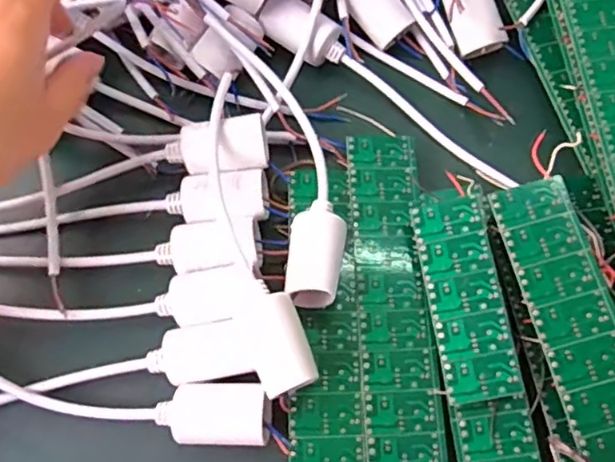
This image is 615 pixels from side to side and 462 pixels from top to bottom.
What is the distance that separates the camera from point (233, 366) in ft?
0.97

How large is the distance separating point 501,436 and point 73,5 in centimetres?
32.2

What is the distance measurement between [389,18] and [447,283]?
0.17 meters

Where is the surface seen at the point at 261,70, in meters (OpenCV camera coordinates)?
(-0.025, -0.092, 0.368)

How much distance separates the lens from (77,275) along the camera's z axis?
13.64 inches

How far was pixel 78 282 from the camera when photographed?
34.6 centimetres

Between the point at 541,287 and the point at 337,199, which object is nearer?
the point at 541,287

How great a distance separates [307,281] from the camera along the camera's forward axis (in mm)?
301

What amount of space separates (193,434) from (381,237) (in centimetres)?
13.7

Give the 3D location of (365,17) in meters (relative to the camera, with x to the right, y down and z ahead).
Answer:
(0.036, -0.128, 0.378)

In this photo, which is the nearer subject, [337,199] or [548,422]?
[548,422]

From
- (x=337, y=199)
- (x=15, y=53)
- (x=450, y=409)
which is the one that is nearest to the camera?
(x=15, y=53)

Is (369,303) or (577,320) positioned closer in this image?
(577,320)

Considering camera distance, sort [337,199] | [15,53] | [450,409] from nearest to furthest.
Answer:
[15,53]
[450,409]
[337,199]

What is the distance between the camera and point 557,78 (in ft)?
1.21

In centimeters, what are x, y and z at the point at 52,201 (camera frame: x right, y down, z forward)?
(-13.5, -1.5, 34.6)

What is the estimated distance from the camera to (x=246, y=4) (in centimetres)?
36.4

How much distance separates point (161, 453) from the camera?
30.7 cm

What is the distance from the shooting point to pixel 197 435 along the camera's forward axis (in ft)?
0.96

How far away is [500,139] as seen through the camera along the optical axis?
367 millimetres

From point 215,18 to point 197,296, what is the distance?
16.0cm

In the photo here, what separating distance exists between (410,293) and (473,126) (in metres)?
0.12

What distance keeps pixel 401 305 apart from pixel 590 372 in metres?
0.10
